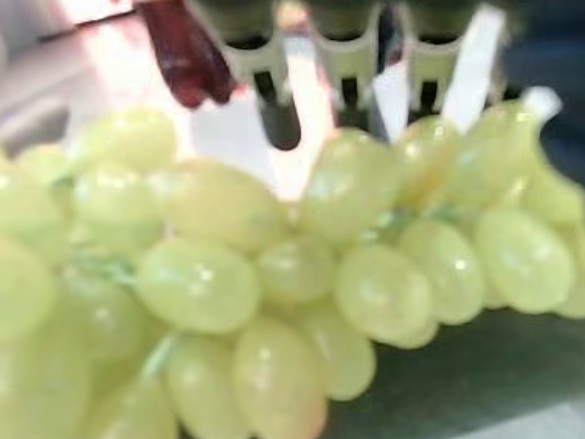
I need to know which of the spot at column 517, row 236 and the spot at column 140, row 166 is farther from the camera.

spot at column 140, row 166

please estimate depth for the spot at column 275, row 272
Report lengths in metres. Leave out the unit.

0.101

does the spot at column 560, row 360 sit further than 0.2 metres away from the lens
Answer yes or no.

No.

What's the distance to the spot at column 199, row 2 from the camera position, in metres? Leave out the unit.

0.100

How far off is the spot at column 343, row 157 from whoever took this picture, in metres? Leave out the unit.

0.103

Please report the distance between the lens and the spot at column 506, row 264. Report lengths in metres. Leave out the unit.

0.102

